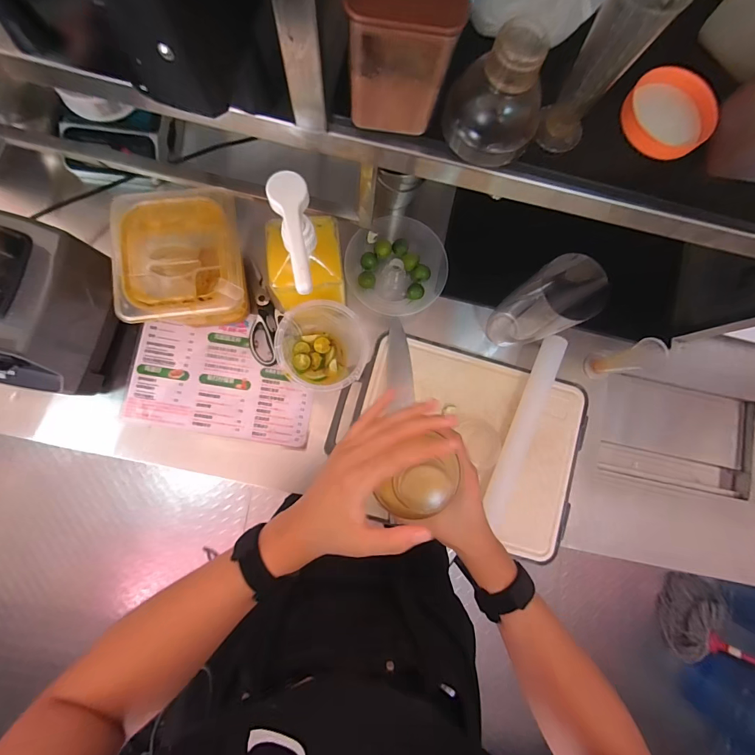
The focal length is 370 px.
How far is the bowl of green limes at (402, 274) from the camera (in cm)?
62.9
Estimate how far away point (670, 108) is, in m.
0.35
